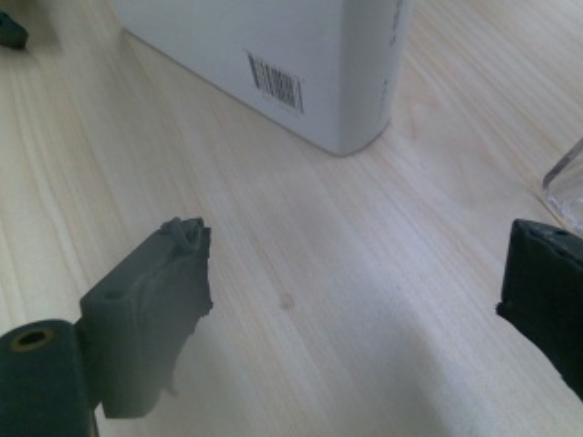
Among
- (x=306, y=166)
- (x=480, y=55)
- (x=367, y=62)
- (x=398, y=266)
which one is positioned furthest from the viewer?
(x=480, y=55)

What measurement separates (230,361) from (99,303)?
0.09 meters

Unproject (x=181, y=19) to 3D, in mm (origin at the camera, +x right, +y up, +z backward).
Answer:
(-47, 86, -173)

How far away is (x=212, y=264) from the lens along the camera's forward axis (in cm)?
16.1

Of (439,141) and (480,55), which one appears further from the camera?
(480,55)

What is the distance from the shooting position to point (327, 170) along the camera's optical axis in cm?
17.6

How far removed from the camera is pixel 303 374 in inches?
5.54

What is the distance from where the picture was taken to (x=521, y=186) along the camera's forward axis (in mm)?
164

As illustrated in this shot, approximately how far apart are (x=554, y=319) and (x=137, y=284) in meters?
0.08

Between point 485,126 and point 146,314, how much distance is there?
6.67 inches

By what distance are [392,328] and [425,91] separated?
116 mm

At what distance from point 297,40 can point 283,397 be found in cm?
12.3

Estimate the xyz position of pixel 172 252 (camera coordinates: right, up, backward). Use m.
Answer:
(-0.024, -0.007, -0.082)

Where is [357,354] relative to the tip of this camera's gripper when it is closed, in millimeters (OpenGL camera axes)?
(7, -43, -31)

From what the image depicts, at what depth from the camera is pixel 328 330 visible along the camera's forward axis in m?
0.15

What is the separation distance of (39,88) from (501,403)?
25.4cm

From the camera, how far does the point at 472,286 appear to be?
0.487 ft

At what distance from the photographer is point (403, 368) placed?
13.8cm

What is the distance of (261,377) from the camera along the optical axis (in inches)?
5.58

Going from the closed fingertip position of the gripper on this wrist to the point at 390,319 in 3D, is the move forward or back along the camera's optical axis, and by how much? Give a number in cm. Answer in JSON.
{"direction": "forward", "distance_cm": 3.5}

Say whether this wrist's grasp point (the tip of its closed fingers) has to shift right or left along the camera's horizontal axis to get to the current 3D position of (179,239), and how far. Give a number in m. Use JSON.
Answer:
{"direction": "left", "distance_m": 0.040}

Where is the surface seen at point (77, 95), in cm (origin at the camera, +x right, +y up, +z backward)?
(-10.8, 6.3, -20.9)

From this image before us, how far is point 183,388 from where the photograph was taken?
0.14 meters

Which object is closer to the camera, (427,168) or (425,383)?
(425,383)

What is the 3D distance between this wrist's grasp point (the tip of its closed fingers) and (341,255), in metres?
0.05

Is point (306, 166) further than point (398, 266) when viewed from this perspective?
Yes

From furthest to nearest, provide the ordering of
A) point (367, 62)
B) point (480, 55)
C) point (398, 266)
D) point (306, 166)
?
point (480, 55), point (306, 166), point (398, 266), point (367, 62)
